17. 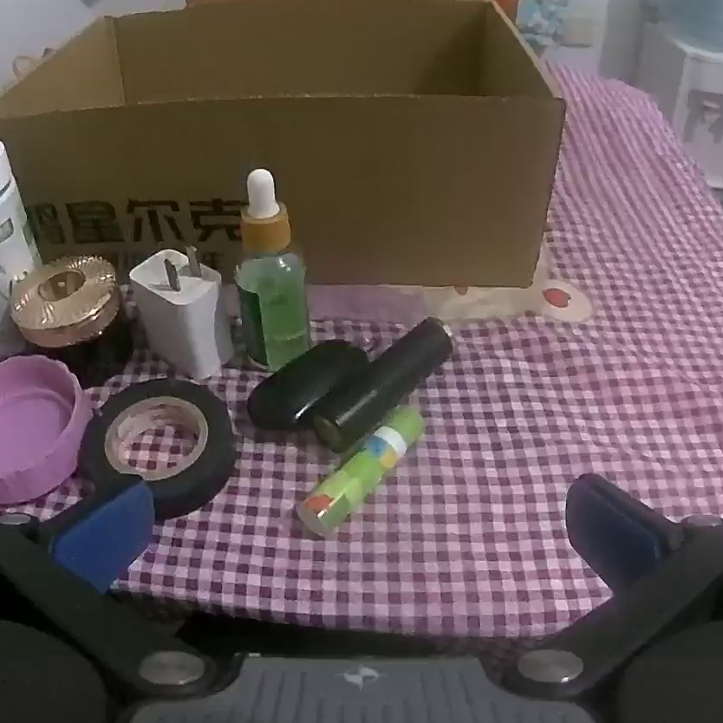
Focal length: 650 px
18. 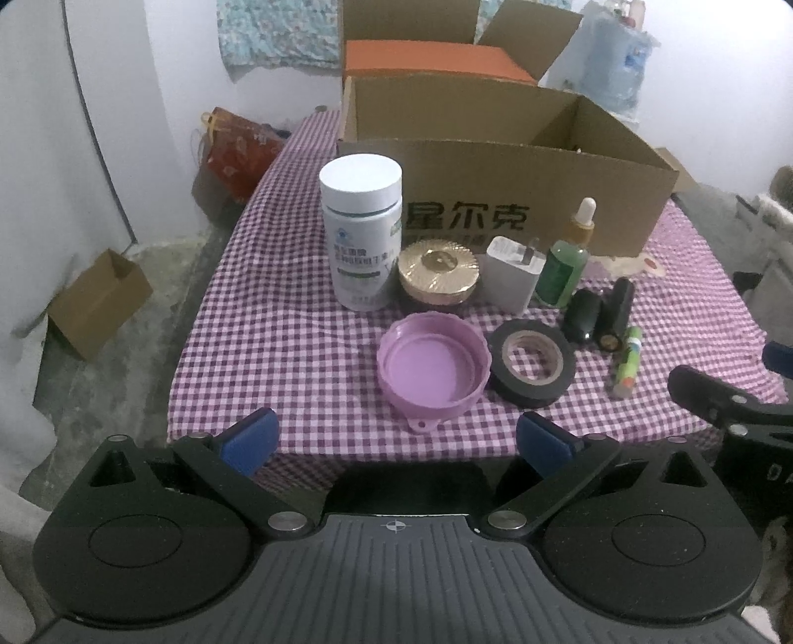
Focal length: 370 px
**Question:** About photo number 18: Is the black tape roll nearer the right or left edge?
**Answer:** right

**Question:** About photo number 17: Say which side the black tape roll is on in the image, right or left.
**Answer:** left

